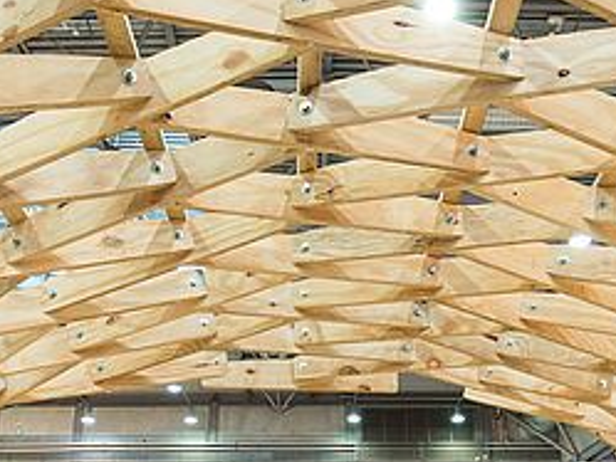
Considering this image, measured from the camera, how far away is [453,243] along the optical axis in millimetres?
4674

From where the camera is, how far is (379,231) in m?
4.55

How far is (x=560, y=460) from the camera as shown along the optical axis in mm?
21331

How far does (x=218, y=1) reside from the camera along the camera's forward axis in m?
2.96

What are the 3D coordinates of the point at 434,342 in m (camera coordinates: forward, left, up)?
(6.43, -0.83, -0.73)

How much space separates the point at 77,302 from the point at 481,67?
2.59 metres

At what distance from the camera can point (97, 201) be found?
4.22 m

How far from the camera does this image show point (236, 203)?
4432 mm

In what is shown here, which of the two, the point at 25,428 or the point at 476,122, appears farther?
the point at 25,428

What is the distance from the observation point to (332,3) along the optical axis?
284cm

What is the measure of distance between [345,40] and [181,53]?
65cm

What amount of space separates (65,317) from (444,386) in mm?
17160

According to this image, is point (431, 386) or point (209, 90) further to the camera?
point (431, 386)

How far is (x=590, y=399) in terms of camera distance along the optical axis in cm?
655

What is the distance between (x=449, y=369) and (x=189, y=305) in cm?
225

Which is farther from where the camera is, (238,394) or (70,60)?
(238,394)

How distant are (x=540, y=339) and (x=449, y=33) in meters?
3.59

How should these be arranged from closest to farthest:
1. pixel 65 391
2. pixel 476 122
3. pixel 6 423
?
pixel 476 122
pixel 65 391
pixel 6 423

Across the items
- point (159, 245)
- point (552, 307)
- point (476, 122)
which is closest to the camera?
point (476, 122)

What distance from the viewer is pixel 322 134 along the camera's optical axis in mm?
3644

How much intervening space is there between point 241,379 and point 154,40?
273cm

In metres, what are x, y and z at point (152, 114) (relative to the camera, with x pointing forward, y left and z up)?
(3.32, 0.52, 0.38)

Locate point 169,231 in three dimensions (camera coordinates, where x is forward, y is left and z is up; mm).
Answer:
(4675, 658, -4)
